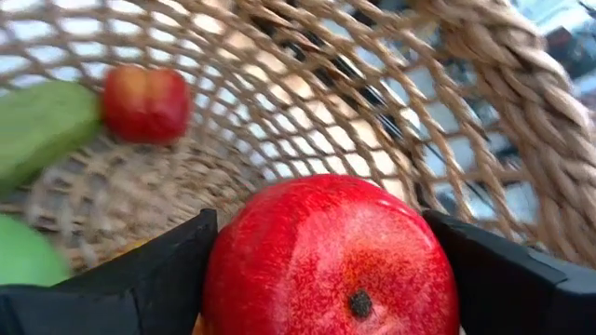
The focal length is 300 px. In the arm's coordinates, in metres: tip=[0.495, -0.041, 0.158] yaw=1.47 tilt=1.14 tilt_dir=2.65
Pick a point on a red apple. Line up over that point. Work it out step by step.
Red apple: pixel (331, 256)
Where the gripper would land: (325, 221)
Error right in the picture ≈ -0.016 m
Error up in the picture ≈ -0.022 m
Picture right, in the arm's axes = (cos(yaw), sin(yaw)) = (cos(1.47), sin(1.47)) = (0.101, 0.995)
Picture up, in the arm's axes = (-sin(yaw), cos(yaw)) = (-0.995, 0.101)
Move = error right × picture right + error up × picture up = -0.016 × (0.101, 0.995) + (-0.022) × (-0.995, 0.101) = (0.020, -0.018) m
Goal = tip + move = (0.495, -0.041) + (0.020, -0.018) = (0.515, -0.059) m
Distance to move = √(0.020² + (-0.018)²) = 0.027 m
Lined up before moving (within 0.02 m)? 0.027 ≥ 0.02, so no
